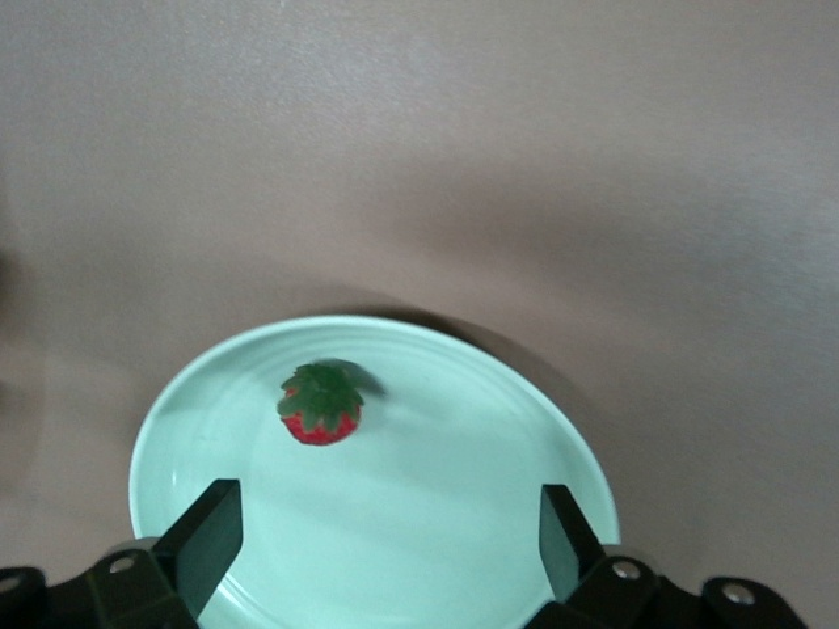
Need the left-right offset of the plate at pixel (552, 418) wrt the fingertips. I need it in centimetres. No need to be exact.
right: 6 cm
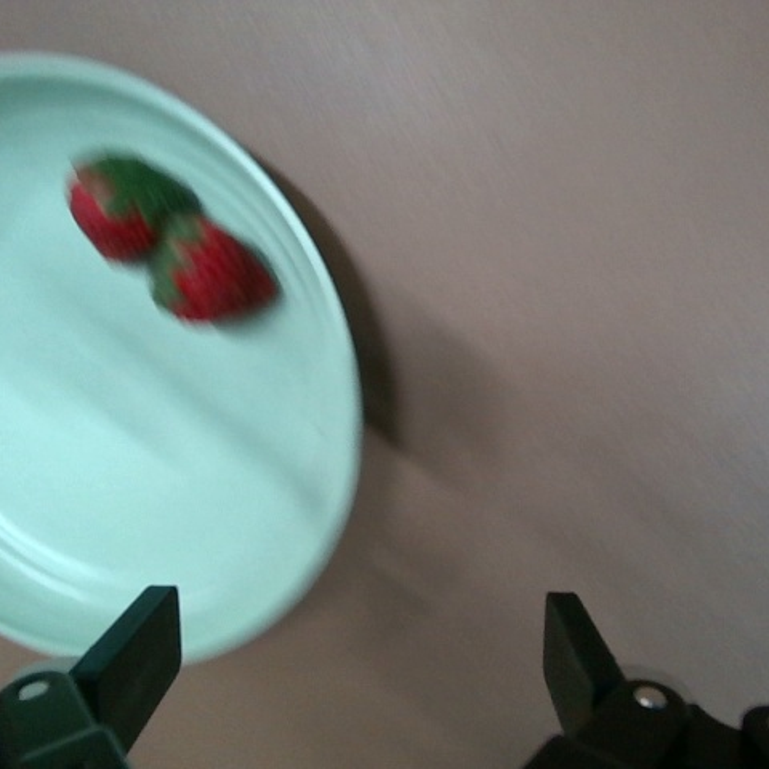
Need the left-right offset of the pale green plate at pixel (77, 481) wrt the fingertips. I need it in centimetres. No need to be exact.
left: 11 cm
